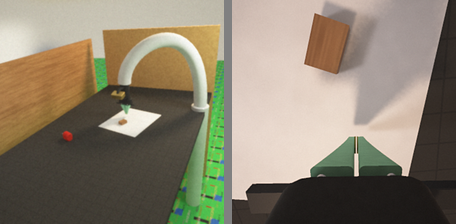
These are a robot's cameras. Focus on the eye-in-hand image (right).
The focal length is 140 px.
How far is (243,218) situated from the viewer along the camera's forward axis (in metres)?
0.198

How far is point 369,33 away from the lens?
0.385ft

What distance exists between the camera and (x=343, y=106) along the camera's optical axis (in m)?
0.140

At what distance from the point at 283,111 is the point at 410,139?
0.132m

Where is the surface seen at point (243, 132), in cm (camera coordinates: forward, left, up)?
(15.8, 10.1, -2.0)

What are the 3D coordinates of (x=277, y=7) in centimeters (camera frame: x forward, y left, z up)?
(11.8, 5.3, 8.6)

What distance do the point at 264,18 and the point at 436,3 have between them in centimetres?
14.3

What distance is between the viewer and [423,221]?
0.046m

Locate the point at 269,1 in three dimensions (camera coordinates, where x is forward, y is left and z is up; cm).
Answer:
(11.7, 6.0, 9.0)

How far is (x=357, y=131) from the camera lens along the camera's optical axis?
0.148 m

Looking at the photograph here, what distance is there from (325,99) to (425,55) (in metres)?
0.101

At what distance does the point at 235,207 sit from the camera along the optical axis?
19.3 centimetres

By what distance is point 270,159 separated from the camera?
16.7cm

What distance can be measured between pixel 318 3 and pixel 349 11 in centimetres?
2.6

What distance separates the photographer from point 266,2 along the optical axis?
11.7cm

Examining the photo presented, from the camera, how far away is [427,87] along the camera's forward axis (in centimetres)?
12.7
